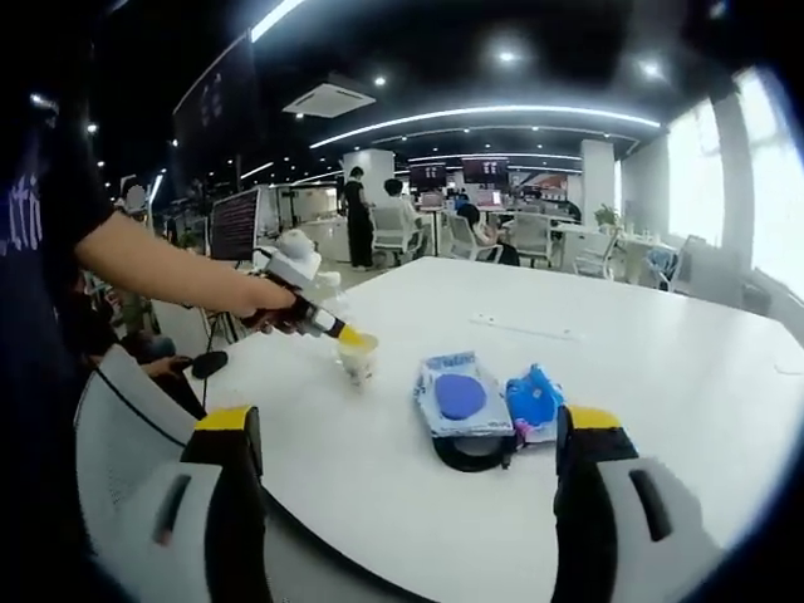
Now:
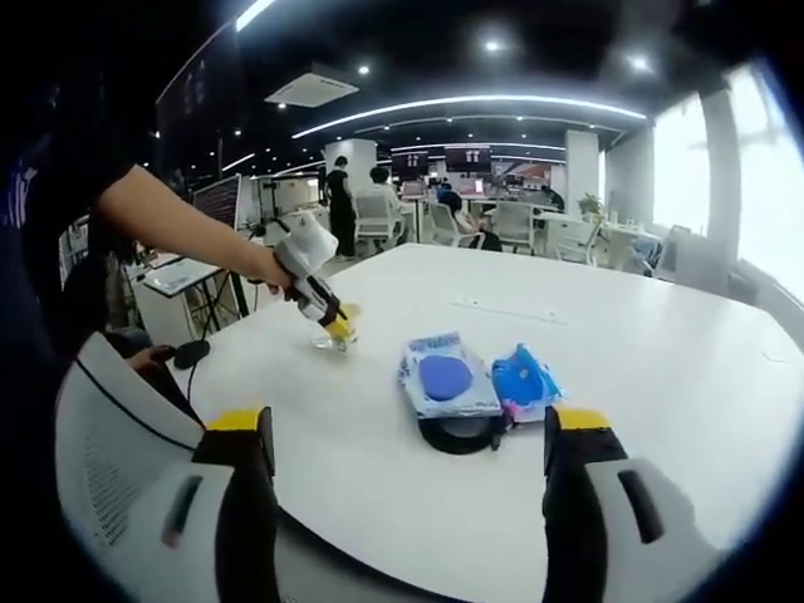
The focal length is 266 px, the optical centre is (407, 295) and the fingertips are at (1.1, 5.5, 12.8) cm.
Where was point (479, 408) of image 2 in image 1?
[491, 428]
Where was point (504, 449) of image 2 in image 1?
[514, 467]
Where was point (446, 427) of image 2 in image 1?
[459, 446]
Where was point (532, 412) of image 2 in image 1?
[543, 432]
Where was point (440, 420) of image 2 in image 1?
[453, 439]
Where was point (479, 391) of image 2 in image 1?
[492, 411]
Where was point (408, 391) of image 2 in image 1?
[424, 409]
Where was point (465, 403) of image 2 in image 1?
[478, 423]
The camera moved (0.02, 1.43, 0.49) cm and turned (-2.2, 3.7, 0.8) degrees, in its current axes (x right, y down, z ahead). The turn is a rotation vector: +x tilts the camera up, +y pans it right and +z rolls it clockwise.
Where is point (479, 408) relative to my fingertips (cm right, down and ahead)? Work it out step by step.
In image 1: (491, 428)
Lens distortion: too large to triangulate
Depth by eye ~ 29.0 cm
Right of the camera ~ 8.6 cm
Down from the camera ~ 13.5 cm
Offset = (right, down, depth) - fingertips = (8.6, 13.5, 29.0) - (1.1, 5.5, 12.8) = (7.5, 8.0, 16.2) cm
Between the fingers? no
